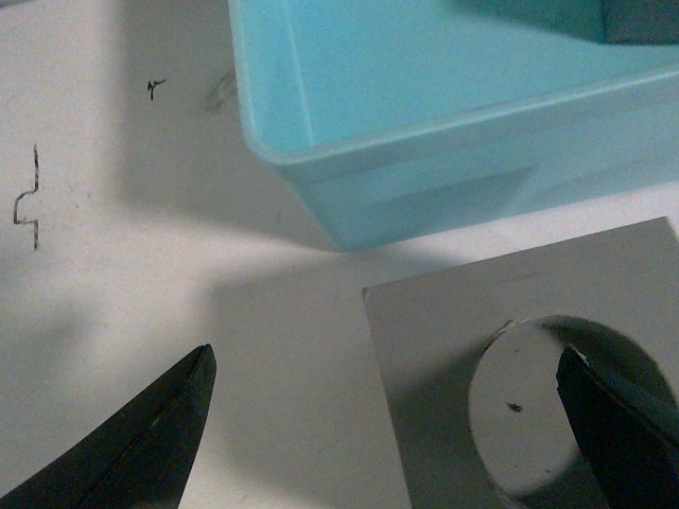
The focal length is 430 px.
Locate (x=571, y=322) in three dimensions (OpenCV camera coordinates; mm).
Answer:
(63, 17, 114)

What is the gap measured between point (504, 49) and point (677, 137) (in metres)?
0.12

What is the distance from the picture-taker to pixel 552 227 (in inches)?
7.90

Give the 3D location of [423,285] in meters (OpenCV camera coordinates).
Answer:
(0.024, 0.007, 0.120)

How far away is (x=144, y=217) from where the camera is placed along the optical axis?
233 mm

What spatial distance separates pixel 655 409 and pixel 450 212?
0.11 m

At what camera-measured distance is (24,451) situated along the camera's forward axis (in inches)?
7.93

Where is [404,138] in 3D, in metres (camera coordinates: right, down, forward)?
(0.017, -0.031, 0.109)

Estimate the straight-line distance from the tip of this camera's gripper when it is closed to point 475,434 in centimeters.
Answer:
3.5

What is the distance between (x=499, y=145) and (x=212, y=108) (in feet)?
0.61

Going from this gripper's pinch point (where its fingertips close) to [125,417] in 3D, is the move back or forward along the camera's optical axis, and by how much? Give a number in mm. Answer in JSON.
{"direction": "back", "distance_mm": 28}

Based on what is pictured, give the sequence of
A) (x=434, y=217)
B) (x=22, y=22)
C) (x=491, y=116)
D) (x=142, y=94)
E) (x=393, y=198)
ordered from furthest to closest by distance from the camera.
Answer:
1. (x=22, y=22)
2. (x=142, y=94)
3. (x=434, y=217)
4. (x=393, y=198)
5. (x=491, y=116)

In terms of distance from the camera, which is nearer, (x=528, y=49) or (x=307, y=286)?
(x=307, y=286)

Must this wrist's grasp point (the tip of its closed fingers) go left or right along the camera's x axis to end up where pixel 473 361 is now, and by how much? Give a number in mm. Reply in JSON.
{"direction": "right", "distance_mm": 27}

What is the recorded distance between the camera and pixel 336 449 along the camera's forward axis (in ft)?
0.60

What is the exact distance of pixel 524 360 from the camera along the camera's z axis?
120 millimetres

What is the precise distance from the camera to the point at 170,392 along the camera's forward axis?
81mm

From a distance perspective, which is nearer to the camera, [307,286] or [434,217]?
[434,217]

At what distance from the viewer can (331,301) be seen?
0.20 metres

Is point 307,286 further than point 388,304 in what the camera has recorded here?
Yes

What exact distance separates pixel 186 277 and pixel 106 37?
18.7cm

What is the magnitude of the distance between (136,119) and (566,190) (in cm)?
23.9

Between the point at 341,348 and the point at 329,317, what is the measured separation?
16 mm

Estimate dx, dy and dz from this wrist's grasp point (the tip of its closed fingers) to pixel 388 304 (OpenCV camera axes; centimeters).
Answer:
(0.5, -0.9, 1.8)

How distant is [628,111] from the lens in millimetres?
118

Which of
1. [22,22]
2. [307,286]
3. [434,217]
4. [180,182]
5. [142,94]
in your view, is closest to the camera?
[434,217]

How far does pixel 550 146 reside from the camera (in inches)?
5.18
